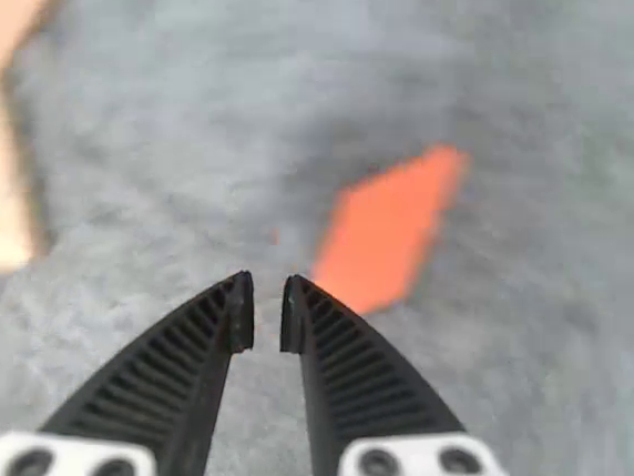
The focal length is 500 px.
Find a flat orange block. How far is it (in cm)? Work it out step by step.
Location: (385, 232)
Opposite edges: (338, 200), (431, 242)
Span in pixels = sqrt((431 - 338)**2 + (242 - 200)**2) = 102 px
Real span ~ 3.3 cm
Distance from the camera = focal length * real span / span in pixels = 500 * 3.3 / 102 = 16.2 cm
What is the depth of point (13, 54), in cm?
15.2
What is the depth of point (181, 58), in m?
0.156
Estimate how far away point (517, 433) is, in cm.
17.1
